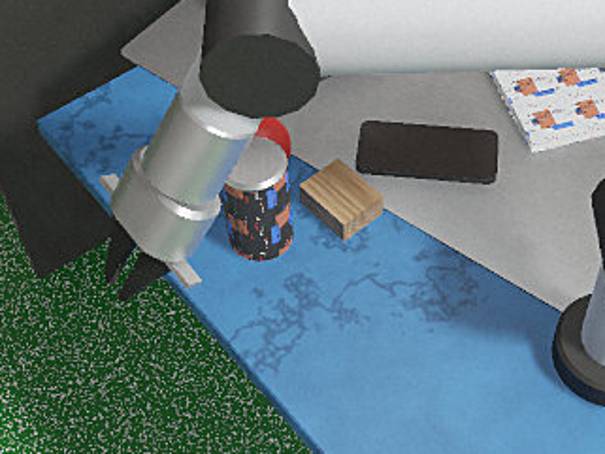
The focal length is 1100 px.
<question>What distance separates the can at (259, 202) from the camera? Answer in a sentence.</question>
<answer>From the lens, the can at (259, 202) is about 40.5 inches away.</answer>
<question>The block at (342, 198) is how far from the camera? Answer in a sentence.</question>
<answer>The distance between the camera and the block at (342, 198) comes out to 43.9 inches.</answer>
<question>What's the depth of the phone at (428, 151) in this frame? Tell me briefly.</question>
<answer>The phone at (428, 151) is at a depth of 46.2 inches.</answer>
<question>Does the camera see the surface at (357, 61) from a shorter distance than the surface at (598, 119)? (Y/N)</question>
<answer>Y.</answer>
<question>What distance is the surface at (438, 127) from the camera at? Answer in a sentence.</question>
<answer>The surface at (438, 127) appears at a camera distance of 46.9 inches.</answer>
<question>Work out which of the surface at (579, 309) and the surface at (534, 145) is closer to the camera. Answer in a sentence.</question>
<answer>Of the surface at (579, 309) and the surface at (534, 145), the lower depth value goes to the surface at (579, 309).</answer>
<question>what depth is the surface at (315, 145) at
Tell me briefly.</question>
<answer>The depth of the surface at (315, 145) is 47.1 inches.</answer>
<question>What distance separates the surface at (272, 200) from the camera? Answer in a sentence.</question>
<answer>The distance from the camera to the surface at (272, 200) is 40.7 inches.</answer>
